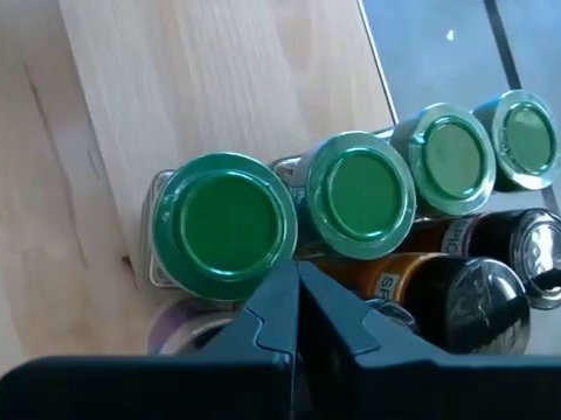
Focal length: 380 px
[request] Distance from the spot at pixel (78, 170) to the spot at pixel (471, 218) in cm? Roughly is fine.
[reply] 23 centimetres
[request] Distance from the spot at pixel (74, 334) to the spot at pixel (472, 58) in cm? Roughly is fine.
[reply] 176 centimetres
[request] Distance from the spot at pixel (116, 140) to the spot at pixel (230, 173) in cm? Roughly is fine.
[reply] 12 centimetres
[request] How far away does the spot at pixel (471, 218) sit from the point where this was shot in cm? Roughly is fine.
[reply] 19 centimetres
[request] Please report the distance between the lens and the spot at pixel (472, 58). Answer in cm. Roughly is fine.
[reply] 156 centimetres
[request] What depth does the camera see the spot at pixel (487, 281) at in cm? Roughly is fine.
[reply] 14 centimetres
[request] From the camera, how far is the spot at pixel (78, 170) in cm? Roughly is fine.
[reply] 23 centimetres
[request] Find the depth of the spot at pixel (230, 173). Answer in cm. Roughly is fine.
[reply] 11 centimetres
